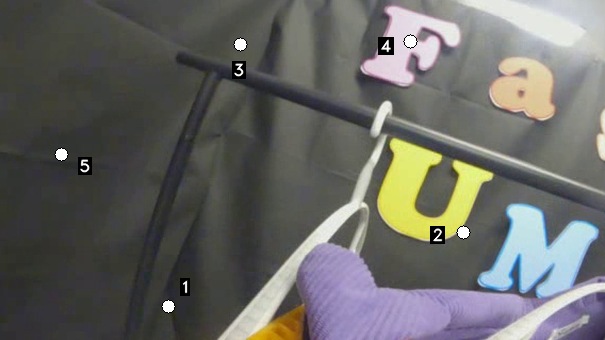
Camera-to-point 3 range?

108.6 centimeters.

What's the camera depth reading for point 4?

109.7 centimeters.

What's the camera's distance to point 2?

93.9 centimeters.

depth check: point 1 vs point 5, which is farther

Point 1.

